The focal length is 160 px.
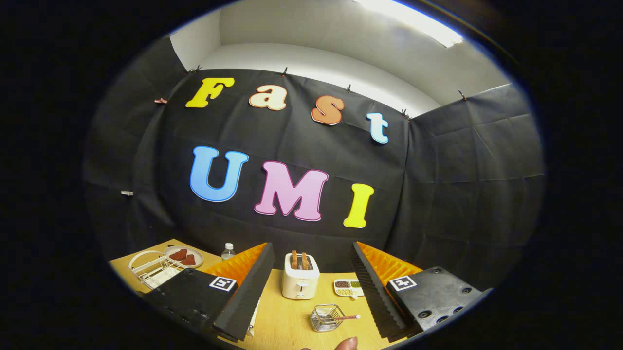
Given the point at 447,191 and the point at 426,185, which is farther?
the point at 426,185

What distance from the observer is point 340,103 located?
2.906ft

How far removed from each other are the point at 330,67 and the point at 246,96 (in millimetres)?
719

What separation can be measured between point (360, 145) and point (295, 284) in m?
0.86

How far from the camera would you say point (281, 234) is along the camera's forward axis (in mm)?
735

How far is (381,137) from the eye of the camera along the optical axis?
945 millimetres

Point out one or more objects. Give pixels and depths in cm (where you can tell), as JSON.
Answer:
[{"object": "white toaster", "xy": [301, 282], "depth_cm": 40.0}, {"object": "wooden worktop", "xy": [286, 323]}, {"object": "pink-handled spoon", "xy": [344, 318]}, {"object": "white wire dish rack", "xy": [151, 271]}, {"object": "pale round plate", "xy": [196, 253], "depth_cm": 50.3}]

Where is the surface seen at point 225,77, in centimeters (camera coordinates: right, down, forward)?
(-58.6, -77.6, 68.7)

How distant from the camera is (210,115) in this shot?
0.67 meters

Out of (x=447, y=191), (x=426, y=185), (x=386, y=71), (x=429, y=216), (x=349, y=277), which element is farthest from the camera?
(x=386, y=71)

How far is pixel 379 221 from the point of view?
2.974 ft

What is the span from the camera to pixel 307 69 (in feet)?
2.87

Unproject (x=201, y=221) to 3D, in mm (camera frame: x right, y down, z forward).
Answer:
(-578, 235, 630)

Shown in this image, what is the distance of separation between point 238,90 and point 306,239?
1048 millimetres

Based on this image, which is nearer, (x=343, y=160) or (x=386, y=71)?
(x=343, y=160)

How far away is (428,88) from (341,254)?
2.06 m

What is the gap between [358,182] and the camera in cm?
88.1

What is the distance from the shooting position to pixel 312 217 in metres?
0.79
